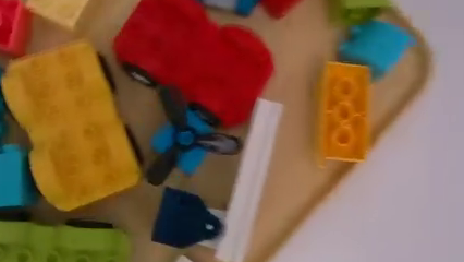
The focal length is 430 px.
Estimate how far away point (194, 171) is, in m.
0.289
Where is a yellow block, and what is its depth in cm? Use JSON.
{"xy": [58, 95], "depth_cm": 25.1}
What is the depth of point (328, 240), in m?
0.300
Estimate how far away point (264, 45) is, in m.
0.286
